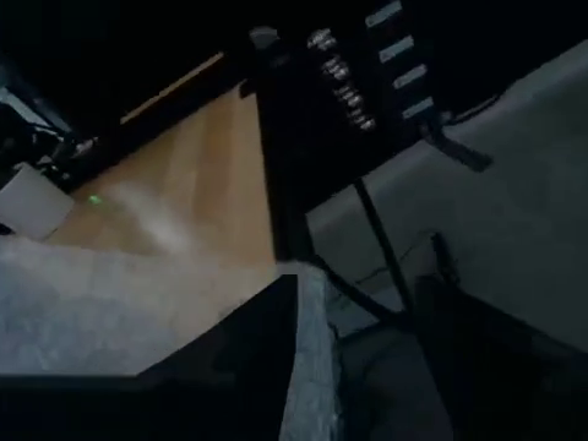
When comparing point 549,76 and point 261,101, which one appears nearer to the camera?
point 261,101

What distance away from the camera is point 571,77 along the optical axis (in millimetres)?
1152

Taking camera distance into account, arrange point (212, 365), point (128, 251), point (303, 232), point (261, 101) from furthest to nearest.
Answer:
point (261, 101) > point (128, 251) > point (303, 232) > point (212, 365)

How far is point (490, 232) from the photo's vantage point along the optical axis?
3.199ft

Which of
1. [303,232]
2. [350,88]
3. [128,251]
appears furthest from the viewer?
[350,88]

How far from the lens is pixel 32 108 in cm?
57.2

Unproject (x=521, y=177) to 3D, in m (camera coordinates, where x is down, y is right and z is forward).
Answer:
(-0.118, 0.615, 1.031)

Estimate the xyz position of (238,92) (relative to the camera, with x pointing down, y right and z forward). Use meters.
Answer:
(-0.158, -0.068, 0.494)

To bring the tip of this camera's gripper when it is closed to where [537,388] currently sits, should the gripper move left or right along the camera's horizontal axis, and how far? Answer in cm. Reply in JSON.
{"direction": "right", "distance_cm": 1.8}

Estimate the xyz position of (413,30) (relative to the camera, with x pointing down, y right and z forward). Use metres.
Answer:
(-0.233, 0.146, 0.476)

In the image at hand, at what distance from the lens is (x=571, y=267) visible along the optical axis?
0.811 m

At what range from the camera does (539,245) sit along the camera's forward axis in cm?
88.1

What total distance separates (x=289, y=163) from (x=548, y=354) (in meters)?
0.290

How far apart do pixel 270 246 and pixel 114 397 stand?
23.2 cm

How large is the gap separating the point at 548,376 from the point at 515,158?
47.21 inches

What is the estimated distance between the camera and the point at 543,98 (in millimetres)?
1164

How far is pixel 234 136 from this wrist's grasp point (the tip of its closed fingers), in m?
0.337

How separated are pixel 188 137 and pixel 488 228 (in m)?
0.806

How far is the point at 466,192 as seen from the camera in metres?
1.097

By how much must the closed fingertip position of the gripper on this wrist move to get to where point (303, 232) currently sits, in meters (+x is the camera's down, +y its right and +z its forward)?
(-0.012, -0.011, 0.161)

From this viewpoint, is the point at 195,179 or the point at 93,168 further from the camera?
the point at 93,168

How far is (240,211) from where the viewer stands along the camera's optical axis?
1.037 feet

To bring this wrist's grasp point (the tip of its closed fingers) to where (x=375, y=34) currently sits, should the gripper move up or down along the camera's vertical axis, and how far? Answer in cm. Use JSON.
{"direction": "up", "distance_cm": 24.8}

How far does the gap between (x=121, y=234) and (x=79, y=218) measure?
13.3 cm

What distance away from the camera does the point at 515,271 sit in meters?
0.872

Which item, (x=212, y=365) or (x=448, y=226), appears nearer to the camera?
(x=212, y=365)

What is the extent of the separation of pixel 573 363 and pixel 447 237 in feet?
3.431
